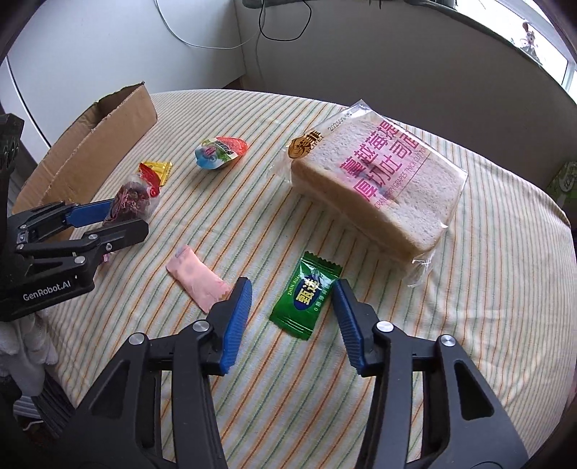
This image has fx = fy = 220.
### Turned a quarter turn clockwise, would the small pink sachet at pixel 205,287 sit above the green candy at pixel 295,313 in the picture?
yes

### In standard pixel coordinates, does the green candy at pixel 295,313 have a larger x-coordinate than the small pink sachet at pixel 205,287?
yes

